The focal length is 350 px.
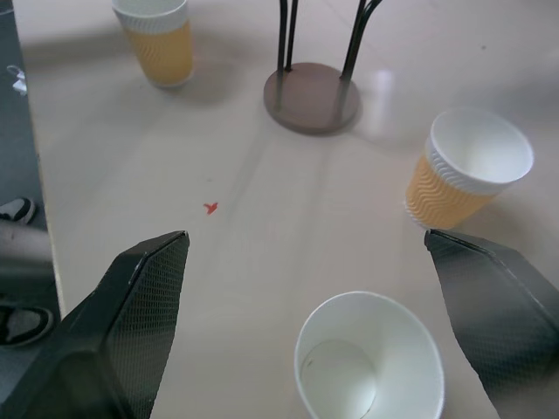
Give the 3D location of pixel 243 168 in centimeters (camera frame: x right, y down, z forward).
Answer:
(-3.1, -3.9, 33.1)

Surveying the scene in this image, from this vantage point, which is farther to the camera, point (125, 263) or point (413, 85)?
point (413, 85)

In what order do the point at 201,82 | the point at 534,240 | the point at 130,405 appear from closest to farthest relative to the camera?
the point at 130,405 < the point at 534,240 < the point at 201,82

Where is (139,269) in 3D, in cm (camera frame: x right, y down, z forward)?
(-2.8, 1.3, 7.2)

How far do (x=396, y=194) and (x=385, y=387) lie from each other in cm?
17.3

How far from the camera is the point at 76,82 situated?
38.2 centimetres

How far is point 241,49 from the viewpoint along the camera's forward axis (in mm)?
422

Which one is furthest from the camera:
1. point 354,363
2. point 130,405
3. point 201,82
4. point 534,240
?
point 201,82

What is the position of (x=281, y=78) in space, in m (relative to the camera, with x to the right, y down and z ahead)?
(0.007, -0.149, 0.392)

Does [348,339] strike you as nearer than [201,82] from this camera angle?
Yes

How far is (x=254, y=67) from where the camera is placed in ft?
1.331

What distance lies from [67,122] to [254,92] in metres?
0.198

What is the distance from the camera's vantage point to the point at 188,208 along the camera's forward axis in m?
0.305

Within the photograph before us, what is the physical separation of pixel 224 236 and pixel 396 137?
210 mm

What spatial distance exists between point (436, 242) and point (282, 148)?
261 mm

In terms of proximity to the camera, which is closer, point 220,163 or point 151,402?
point 151,402

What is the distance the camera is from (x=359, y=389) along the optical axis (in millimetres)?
237

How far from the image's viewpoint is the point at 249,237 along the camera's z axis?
29.5 cm

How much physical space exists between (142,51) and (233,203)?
187 millimetres

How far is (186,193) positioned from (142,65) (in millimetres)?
161

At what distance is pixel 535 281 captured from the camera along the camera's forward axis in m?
0.067

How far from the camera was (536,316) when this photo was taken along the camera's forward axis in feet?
0.204

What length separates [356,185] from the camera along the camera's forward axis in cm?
33.0
